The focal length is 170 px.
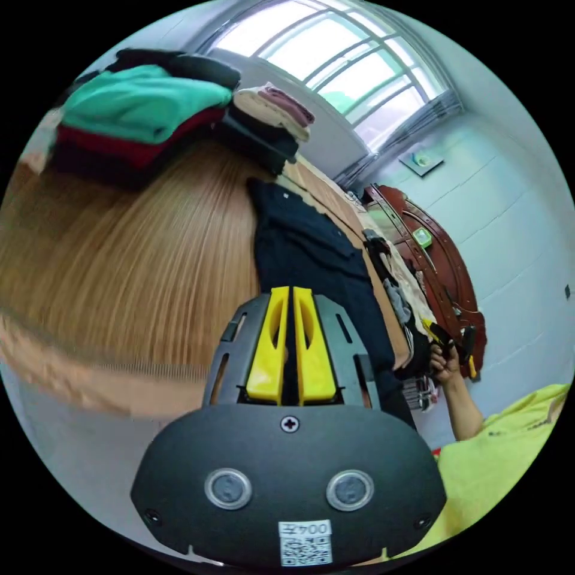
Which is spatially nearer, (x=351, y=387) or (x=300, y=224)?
(x=351, y=387)

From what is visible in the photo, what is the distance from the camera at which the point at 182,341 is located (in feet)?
0.62

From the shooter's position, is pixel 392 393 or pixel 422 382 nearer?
pixel 392 393

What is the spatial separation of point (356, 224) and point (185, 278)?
4.801 feet

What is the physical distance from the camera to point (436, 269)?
4.672ft

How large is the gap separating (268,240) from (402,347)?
881mm

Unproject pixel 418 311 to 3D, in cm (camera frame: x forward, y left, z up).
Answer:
(105.0, -96.4, -13.0)

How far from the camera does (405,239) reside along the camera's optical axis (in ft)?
5.45

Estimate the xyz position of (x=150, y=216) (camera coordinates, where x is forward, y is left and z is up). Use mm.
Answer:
(224, 256, 142)

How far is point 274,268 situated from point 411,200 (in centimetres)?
271.7

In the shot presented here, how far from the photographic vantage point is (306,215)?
0.62m

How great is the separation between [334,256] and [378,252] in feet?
2.42

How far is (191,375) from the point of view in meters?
0.18

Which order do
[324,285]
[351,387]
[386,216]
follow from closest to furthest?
[351,387] → [324,285] → [386,216]

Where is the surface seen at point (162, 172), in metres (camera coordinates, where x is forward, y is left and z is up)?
(0.274, 0.316, 0.300)

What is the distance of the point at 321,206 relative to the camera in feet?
2.92

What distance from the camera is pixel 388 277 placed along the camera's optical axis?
1.05m

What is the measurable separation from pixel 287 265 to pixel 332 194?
127.3 centimetres

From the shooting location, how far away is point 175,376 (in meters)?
0.17

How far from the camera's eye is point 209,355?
0.677 ft

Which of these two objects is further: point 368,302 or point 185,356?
point 368,302

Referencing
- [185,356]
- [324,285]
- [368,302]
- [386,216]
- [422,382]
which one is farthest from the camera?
[386,216]

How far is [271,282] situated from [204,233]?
0.17 m
